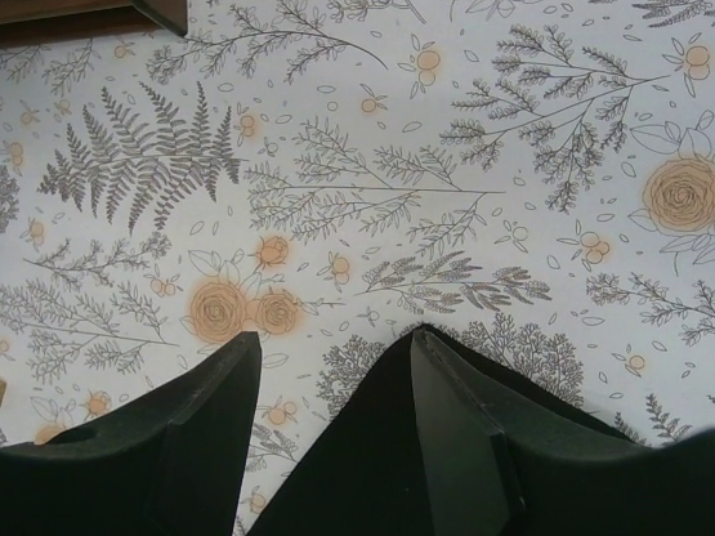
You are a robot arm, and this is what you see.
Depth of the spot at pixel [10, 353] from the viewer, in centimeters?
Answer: It's 36.5 cm away.
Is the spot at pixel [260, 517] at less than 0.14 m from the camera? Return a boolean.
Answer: False
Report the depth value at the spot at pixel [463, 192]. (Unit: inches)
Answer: Roughly 11.6 in from the viewpoint.
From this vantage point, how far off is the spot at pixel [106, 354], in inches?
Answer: I'd estimate 13.7 in.
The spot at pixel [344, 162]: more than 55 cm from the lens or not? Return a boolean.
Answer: False
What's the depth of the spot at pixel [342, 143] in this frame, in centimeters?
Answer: It's roughly 30.9 cm from the lens.
